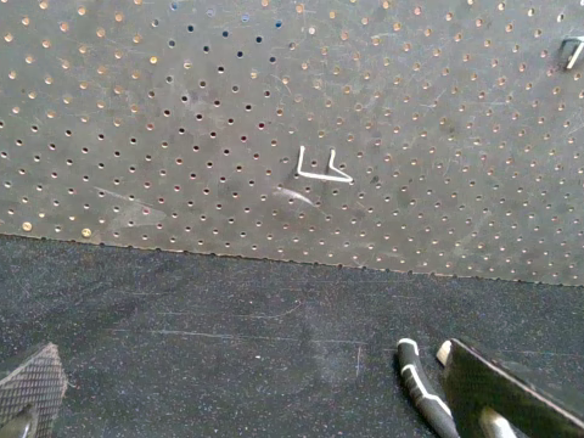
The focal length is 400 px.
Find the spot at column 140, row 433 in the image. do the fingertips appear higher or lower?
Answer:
The fingertips are higher in the image.
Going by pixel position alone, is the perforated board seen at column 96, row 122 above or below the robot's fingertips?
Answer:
In the shot, the perforated board seen at column 96, row 122 is above the robot's fingertips.
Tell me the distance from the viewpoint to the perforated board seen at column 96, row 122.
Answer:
It's roughly 31.7 cm from the lens.
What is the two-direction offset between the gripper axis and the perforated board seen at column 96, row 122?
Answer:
Move 13.4 cm left and 0.3 cm up to align with the perforated board seen at column 96, row 122.
